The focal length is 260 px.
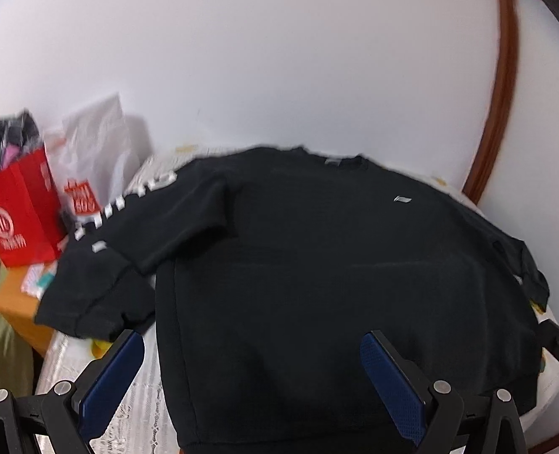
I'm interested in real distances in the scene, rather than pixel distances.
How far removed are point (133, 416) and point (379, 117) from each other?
76.2cm

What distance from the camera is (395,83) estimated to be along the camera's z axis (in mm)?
561

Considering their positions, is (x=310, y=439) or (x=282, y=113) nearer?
(x=310, y=439)

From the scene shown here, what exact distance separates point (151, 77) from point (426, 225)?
67.2 centimetres

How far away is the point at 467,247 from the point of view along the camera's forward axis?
15.26 inches

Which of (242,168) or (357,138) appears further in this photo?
(357,138)

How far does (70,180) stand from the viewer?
43.7cm

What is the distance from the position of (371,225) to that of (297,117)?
353 mm

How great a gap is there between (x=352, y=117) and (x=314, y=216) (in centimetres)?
37.7

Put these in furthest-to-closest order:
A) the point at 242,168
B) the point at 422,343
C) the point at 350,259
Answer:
the point at 242,168, the point at 350,259, the point at 422,343

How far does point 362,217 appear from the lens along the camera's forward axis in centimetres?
41.4

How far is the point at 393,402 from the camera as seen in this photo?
0.229 feet

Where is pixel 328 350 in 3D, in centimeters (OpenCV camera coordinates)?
(4.7, 11.0, 21.1)

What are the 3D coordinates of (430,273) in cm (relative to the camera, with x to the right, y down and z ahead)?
(21.3, 5.9, 31.3)

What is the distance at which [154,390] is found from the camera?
0.542ft

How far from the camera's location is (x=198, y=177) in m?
0.423

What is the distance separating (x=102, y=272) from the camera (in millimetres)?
236

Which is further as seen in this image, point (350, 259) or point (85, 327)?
point (350, 259)

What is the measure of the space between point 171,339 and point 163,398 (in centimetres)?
5.5

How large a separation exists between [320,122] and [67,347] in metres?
0.668

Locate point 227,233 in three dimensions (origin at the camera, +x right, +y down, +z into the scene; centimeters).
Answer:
(-6.8, 0.9, 33.1)

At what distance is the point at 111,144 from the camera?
0.472 metres

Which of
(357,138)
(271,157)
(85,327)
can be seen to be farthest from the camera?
(357,138)
